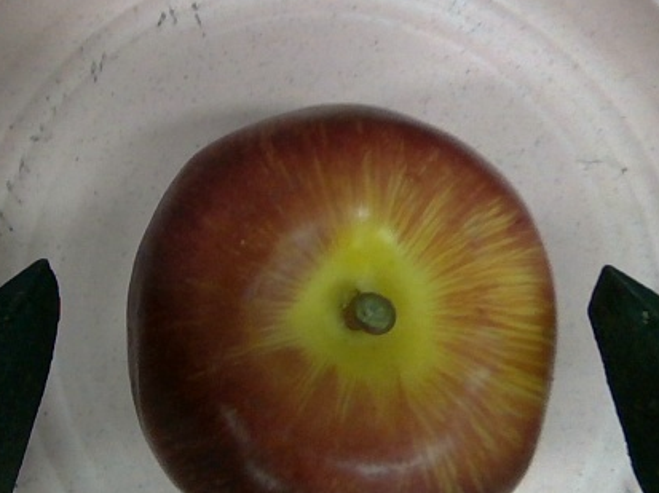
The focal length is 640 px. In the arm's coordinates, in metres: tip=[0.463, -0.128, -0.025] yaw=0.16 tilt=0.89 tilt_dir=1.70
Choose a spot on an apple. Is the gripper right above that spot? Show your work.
Apple: pixel (343, 295)
Going straight down, the gripper lands at: (323, 286)
Offset right in the picture ≈ 0.001 m
Offset up in the picture ≈ -0.003 m
Picture right, in the arm's axes = (cos(yaw), sin(yaw)) = (cos(0.16), sin(0.16)) = (0.987, 0.159)
Picture up, in the arm's axes = (-sin(yaw), cos(yaw)) = (-0.159, 0.987)
Move = offset right × picture right + offset up × picture up = 0.001 × (0.987, 0.159) + (-0.003) × (-0.159, 0.987) = (0.001, -0.003) m
Goal = tip + move = (0.463, -0.128) + (0.001, -0.003) = (0.464, -0.131) m
Distance to move = √(0.001² + (-0.003)²) = 0.003 m
Lined up (within 0.02 m)? 0.003 < 0.02, so yes
